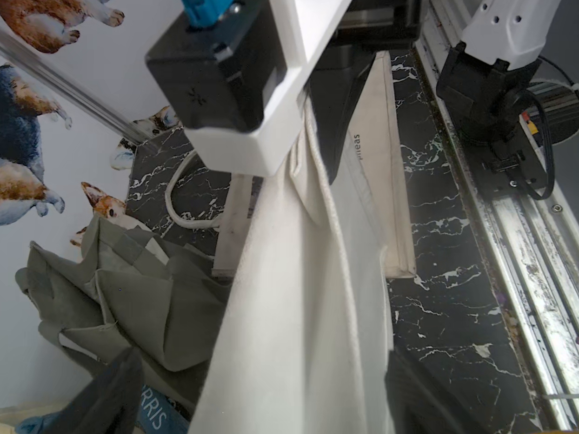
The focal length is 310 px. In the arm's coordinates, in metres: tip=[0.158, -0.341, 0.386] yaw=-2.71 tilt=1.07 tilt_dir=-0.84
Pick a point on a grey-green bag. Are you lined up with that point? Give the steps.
Grey-green bag: pixel (141, 297)
Spot straight below the gripper: (414, 373)
Error right in the image ≈ -0.241 m
Error up in the image ≈ 0.070 m
Image right, in the arm's axes = (cos(yaw), sin(yaw)) = (cos(-2.71), sin(-2.71)) = (-0.908, -0.418)
Image up, in the arm's axes = (-sin(yaw), cos(yaw)) = (0.418, -0.908)
Move = error right × image right + error up × image up = -0.241 × (-0.908, -0.418) + 0.070 × (0.418, -0.908) = (0.248, 0.037) m
Target = tip + move = (0.158, -0.341) + (0.248, 0.037) = (0.406, -0.304) m
Distance to move = √(0.248² + 0.037²) = 0.251 m
Lined up (within 0.02 m)? 0.251 ≥ 0.02, so no
